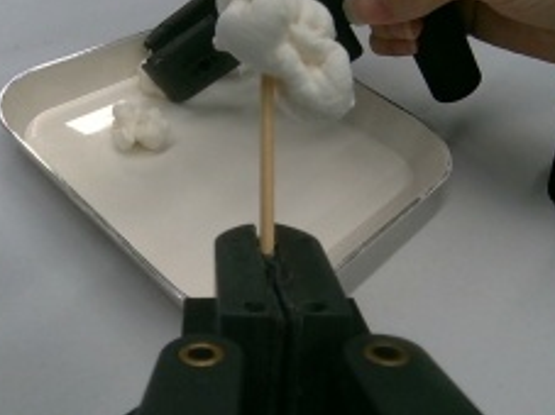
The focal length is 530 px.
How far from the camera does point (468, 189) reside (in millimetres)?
258

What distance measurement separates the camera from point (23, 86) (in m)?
0.21

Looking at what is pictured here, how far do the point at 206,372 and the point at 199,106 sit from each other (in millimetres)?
200

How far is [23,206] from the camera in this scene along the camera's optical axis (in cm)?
18.9

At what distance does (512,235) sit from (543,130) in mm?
97

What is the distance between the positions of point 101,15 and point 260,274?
257mm

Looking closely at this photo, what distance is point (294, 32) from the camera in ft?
0.34

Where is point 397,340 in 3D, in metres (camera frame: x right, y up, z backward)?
(0.016, -0.019, -0.075)

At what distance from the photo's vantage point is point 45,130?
21.6 centimetres

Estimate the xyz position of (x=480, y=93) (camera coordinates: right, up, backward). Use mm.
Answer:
(114, 64, -324)

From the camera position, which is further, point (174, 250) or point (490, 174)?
point (490, 174)

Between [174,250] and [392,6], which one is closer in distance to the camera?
[174,250]

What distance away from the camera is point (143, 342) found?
16.2 cm

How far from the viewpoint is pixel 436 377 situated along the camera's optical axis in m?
0.07

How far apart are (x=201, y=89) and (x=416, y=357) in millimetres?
194

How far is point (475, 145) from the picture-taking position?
0.29m

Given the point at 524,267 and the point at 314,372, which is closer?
the point at 314,372
